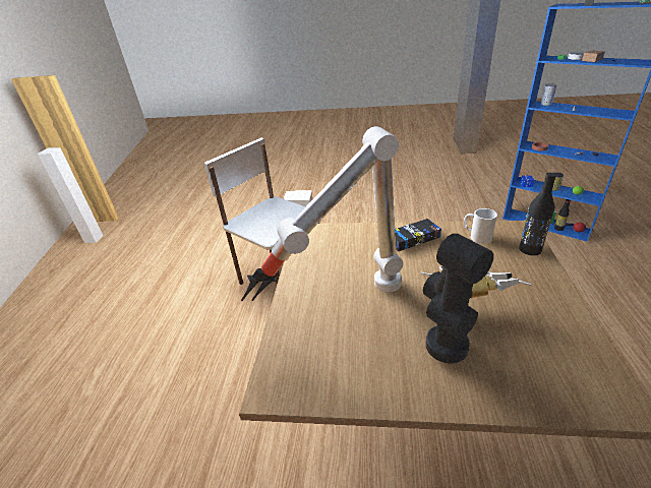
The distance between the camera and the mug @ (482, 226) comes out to 1.43 metres.
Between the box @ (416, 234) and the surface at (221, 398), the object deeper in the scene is the surface at (221, 398).
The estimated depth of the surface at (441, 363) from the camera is 1.05 metres.
